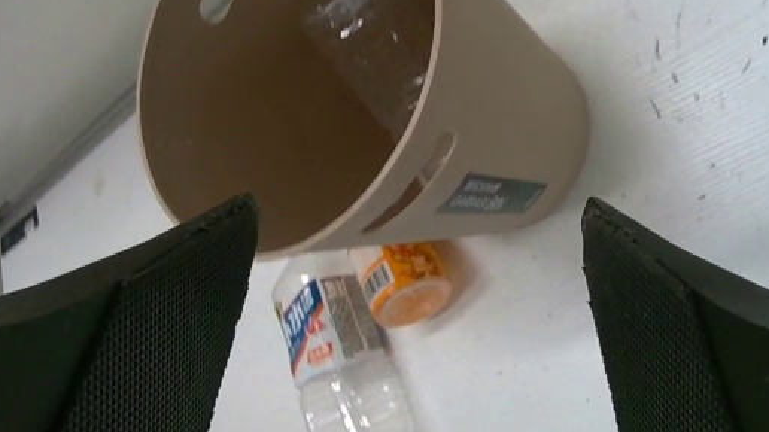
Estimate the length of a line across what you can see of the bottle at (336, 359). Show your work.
Physical size ≈ 7.4 cm
Opposite edges: (292, 373), (382, 346)
Apparent size = √((382 − 292)² + (373 − 346)²) = 94 px
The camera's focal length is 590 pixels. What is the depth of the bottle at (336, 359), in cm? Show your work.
Depth = focal length × physical size / apparent size = 590 × 7.4 / 94 = 46.4 cm
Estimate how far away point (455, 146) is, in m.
0.256
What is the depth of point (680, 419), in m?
0.088
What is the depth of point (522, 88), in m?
0.300
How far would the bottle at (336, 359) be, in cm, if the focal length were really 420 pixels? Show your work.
Depth = focal length × physical size / apparent size = 420 × 7.4 / 94 = 33.1 cm
